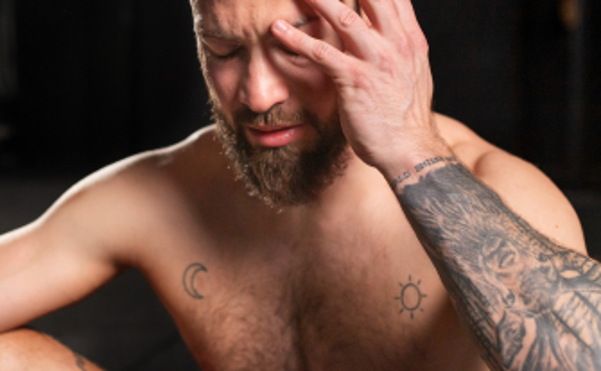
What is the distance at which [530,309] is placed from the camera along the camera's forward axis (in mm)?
937

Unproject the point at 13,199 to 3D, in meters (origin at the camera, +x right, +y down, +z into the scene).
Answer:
(-1.94, 0.10, 5.34)

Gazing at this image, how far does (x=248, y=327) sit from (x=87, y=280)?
0.92ft

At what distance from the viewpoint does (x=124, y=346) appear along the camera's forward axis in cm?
271

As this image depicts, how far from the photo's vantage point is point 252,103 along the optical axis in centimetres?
112

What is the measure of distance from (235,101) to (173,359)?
5.38ft

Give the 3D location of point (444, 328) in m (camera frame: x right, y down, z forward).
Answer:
(0.20, 0.20, 1.19)

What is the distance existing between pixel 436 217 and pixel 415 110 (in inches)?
5.1

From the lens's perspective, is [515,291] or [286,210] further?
[286,210]

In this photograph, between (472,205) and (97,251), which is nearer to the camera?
(472,205)

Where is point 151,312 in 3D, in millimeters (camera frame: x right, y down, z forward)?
(-577, 493, 3140)

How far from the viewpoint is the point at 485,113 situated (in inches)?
253

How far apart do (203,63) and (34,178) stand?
5437 millimetres

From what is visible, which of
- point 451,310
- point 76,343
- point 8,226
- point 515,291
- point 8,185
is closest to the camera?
point 515,291

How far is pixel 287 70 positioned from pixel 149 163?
0.38 m

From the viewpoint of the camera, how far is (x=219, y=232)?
1318 millimetres

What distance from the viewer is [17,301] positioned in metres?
1.27

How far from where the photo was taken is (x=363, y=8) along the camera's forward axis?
0.99 metres

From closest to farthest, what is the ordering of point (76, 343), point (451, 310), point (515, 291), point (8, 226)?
point (515, 291) < point (451, 310) < point (76, 343) < point (8, 226)

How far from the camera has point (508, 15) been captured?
248 inches

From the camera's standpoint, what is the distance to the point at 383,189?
1.28 meters

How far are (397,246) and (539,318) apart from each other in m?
0.33

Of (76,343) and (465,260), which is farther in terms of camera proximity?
(76,343)
